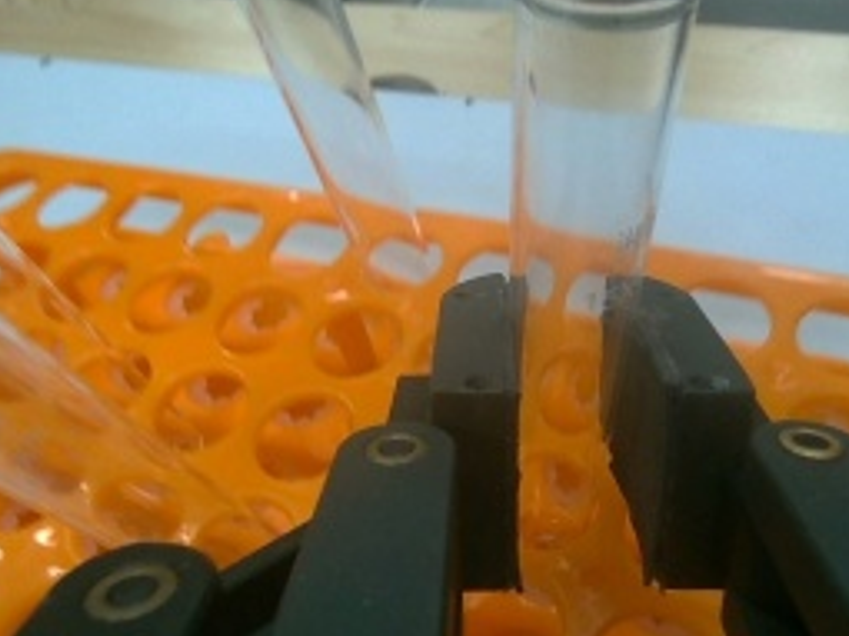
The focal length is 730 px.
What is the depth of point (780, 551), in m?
0.066
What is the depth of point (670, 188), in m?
0.235
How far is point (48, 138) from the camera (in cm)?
28.5
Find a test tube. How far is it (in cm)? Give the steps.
Pixel: (354, 134)
Endpoints: (298, 124), (371, 91)
Size in pixels = sqrt((371 - 298)**2 + (124 - 91)**2) = 80 px
Real size ~ 1.4 cm
Distance = focal length * real size / size in pixels = 730 * 1.4 / 80 = 12.8 cm
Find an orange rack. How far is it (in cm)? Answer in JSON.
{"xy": [221, 284], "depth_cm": 15.7}
